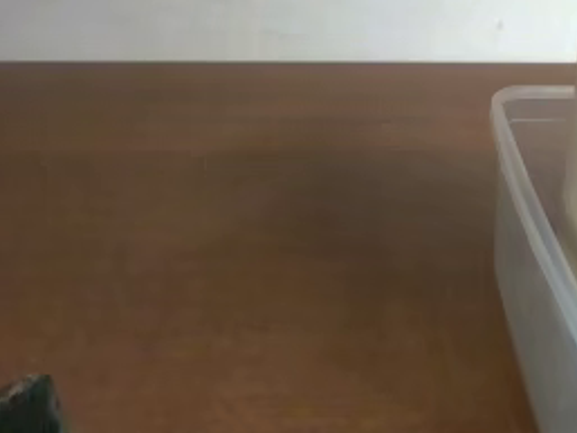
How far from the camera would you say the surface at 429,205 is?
Around 43.4 cm.

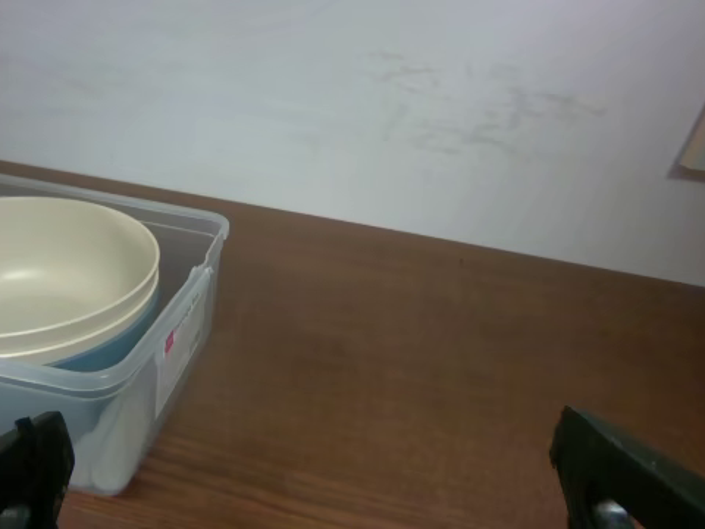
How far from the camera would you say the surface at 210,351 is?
Around 36.3 cm.

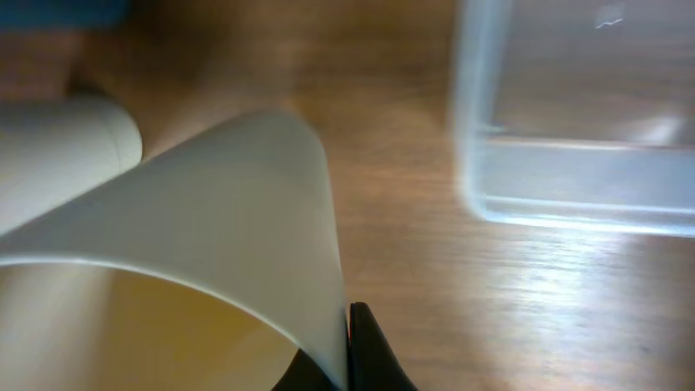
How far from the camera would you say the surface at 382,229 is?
Around 28.5 cm.

